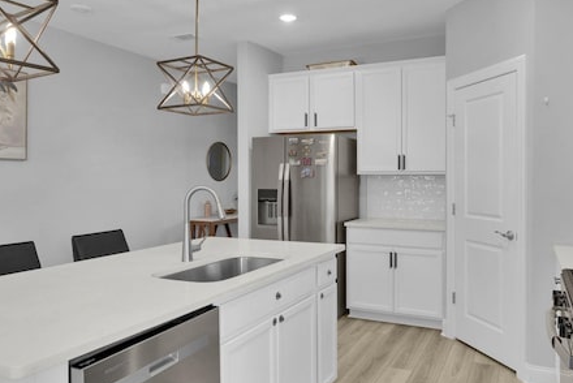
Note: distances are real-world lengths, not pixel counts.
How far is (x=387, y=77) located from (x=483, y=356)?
8.14 feet

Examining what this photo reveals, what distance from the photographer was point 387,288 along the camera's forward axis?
403 cm

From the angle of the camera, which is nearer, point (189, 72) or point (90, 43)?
point (189, 72)

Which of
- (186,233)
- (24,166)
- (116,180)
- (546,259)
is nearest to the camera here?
(186,233)

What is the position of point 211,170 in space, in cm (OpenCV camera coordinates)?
(-102, -30, 623)

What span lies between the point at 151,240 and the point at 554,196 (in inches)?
162

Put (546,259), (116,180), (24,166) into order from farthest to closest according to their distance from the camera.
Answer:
(116,180) → (24,166) → (546,259)

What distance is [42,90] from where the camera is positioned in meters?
4.05

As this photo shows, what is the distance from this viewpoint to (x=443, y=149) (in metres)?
3.92

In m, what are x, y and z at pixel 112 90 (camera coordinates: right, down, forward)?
(-1.80, -1.05, 4.75)

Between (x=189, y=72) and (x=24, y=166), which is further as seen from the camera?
(x=24, y=166)

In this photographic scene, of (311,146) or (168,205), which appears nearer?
(311,146)

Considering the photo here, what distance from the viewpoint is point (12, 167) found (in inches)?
151

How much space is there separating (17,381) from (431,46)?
4.25 m

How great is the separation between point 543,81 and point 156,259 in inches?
98.4

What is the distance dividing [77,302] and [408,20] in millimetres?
3459

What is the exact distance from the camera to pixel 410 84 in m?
4.04

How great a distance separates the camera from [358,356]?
131 inches

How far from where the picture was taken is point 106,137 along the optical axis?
4.68 metres

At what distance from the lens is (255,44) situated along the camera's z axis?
467cm

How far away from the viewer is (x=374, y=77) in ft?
13.8

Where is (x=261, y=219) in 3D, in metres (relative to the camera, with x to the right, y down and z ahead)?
(-0.25, 0.28, 4.52)

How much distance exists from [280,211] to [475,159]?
184cm
